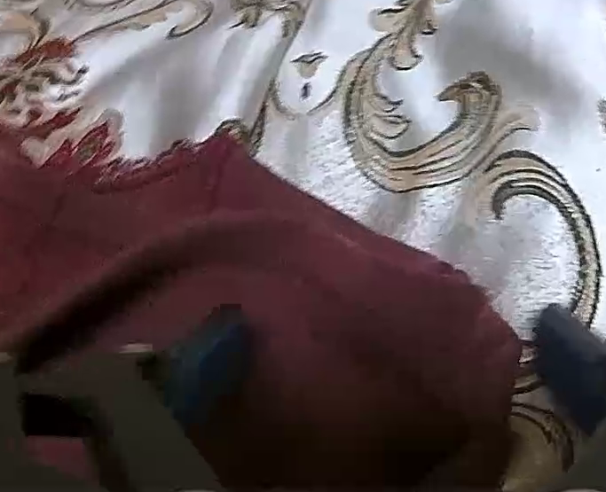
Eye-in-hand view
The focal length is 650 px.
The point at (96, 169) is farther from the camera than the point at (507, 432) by 11.6 cm.
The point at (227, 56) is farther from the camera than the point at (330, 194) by 4.2 cm.
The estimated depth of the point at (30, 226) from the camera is 23.9 cm.
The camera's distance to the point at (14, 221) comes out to 24.2 cm.
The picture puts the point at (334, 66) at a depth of 26.6 cm.
